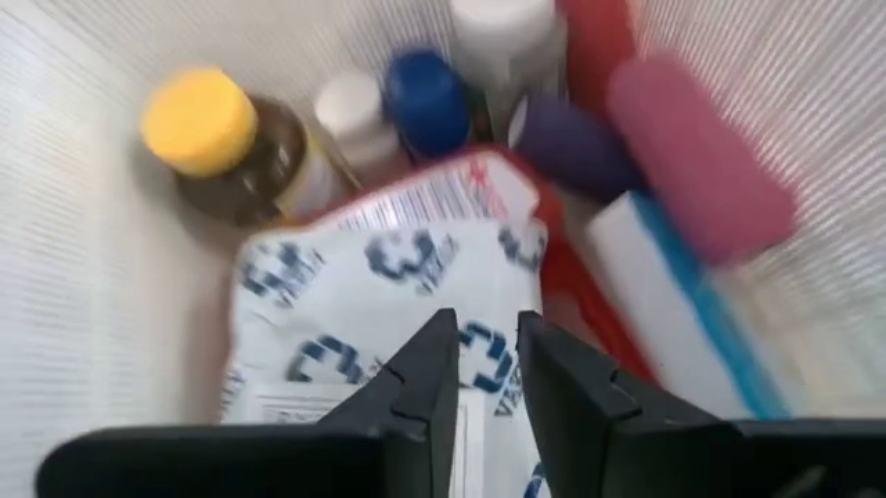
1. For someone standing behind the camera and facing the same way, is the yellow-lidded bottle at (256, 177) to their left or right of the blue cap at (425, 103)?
Left
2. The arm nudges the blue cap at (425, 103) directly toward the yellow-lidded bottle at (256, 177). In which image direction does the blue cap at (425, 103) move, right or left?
Left
